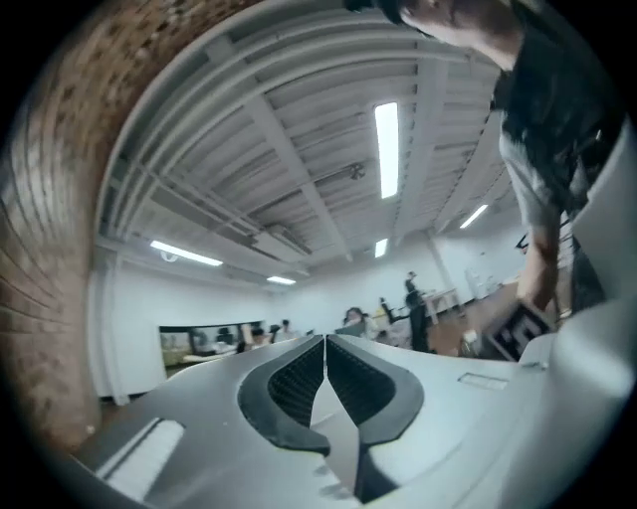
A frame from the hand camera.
Is the point at 418,263 out past 570 cm from the camera?
No.
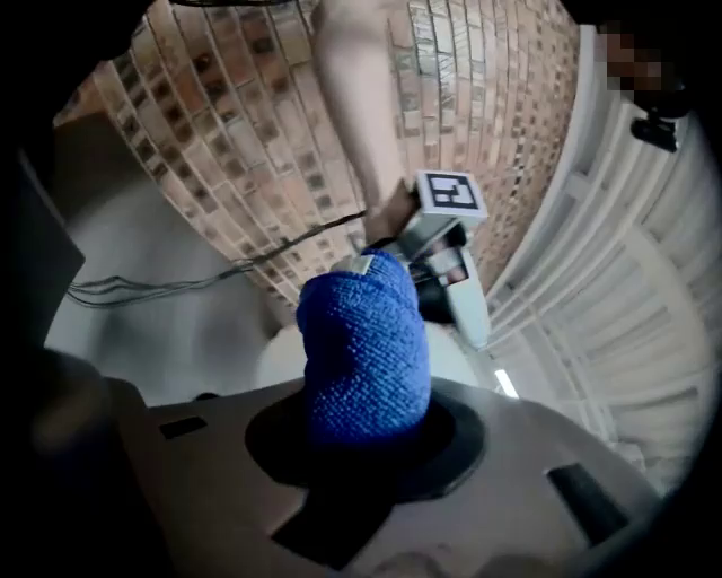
Is the point at 254,219 out past 90 cm from the camera?
No.
